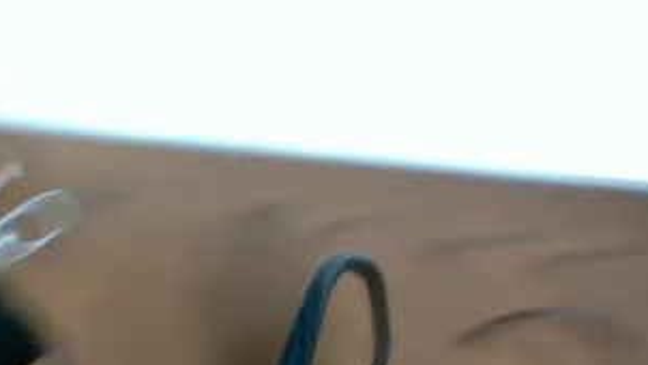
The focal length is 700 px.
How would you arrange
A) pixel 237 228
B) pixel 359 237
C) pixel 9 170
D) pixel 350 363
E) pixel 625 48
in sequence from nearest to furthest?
1. pixel 625 48
2. pixel 350 363
3. pixel 359 237
4. pixel 237 228
5. pixel 9 170

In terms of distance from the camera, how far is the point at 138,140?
87.2 cm

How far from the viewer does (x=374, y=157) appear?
740 mm

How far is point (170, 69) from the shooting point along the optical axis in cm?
76.0

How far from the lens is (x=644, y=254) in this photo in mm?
586

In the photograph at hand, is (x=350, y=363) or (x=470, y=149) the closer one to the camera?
(x=350, y=363)

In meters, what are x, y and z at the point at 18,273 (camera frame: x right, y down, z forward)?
(-0.354, 0.105, 0.771)

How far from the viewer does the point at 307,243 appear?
0.69 metres

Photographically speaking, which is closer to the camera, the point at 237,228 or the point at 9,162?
the point at 237,228

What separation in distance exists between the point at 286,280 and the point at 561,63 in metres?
0.30

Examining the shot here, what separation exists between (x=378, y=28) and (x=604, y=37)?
17.4cm

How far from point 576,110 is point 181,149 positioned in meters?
0.45

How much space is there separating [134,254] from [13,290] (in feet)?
0.50

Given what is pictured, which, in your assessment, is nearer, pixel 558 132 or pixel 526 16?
pixel 526 16

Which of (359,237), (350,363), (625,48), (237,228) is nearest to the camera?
(625,48)

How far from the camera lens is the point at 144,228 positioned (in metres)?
0.76

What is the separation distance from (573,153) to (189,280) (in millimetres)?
380

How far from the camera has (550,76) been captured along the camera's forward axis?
22.69 inches

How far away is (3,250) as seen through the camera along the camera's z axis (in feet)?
2.64

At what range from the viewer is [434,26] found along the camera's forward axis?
0.58m

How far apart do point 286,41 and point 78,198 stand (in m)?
0.35

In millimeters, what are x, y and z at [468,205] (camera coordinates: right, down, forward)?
(134, 22, 666)

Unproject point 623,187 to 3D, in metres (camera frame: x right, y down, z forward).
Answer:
(0.260, 0.006, 0.635)
